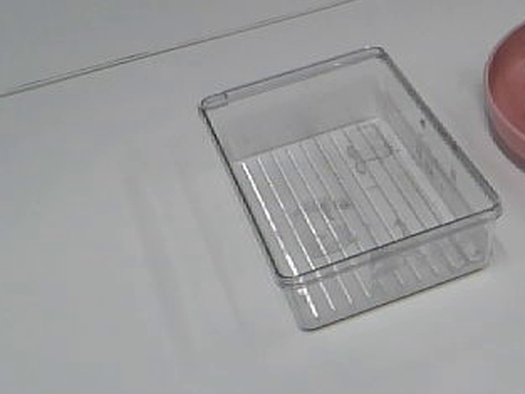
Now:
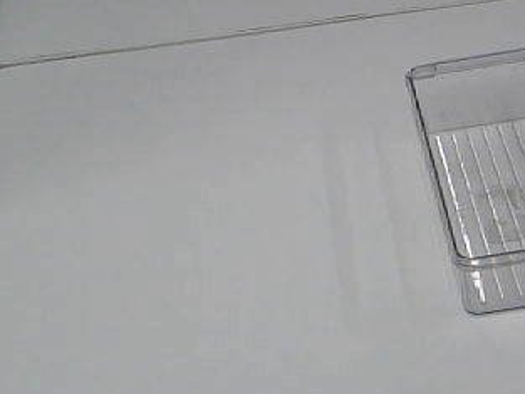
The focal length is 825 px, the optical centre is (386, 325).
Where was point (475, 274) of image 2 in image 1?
[303, 291]
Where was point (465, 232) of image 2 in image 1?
[286, 252]
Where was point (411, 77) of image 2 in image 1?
[204, 108]
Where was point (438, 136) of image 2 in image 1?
[244, 162]
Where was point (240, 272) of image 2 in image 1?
[60, 335]
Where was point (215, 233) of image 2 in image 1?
[25, 300]
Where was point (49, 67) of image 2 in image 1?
out of view
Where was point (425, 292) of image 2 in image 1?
[257, 318]
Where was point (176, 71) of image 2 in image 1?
out of view
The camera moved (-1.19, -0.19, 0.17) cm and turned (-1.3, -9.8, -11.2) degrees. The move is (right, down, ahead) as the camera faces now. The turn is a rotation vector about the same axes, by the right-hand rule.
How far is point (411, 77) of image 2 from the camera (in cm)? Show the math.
In image 1: (204, 108)
Lens distortion: small
Without the rotation = (204, 108) rotated by (1.3, 9.8, 11.2) degrees = (393, 75)
Shift in x = 393 − 411 = -18 px
Pixels from centre = 393 − 386 = 7 px
Depth = (focal length × move right − pixels from centre × move ahead) ÷ shift = (825 × (-1.19) − 7 × 0.17) ÷ (-18) = (-981.75 − 1.19) ÷ (-18) = -982.94 ÷ (-18) = 54.6 cm
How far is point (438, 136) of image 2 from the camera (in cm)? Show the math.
In image 1: (244, 162)
Lens distortion: small
Without the rotation = (244, 162) rotated by (1.3, 9.8, 11.2) degrees = (421, 134)
Shift in x = 421 − 438 = -17 px
Pixels from centre = 421 − 386 = 35 px
Depth = (focal length × move right − pixels from centre × move ahead) ÷ shift = (825 × (-1.19) − 35 × 0.17) ÷ (-17) = (-981.75 − 5.95) ÷ (-17) = -987.7 ÷ (-17) = 58.1 cm
